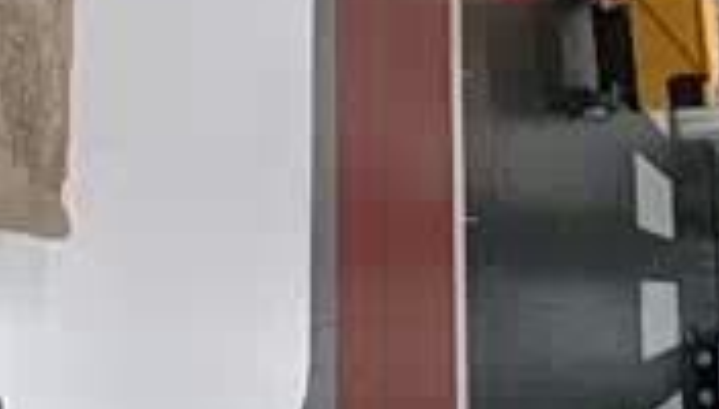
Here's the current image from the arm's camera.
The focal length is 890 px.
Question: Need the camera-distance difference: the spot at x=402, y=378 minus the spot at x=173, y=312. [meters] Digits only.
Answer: 2.28

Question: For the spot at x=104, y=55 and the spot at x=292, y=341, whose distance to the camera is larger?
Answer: spot at x=292, y=341

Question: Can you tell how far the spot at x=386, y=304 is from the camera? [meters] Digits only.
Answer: 2.55

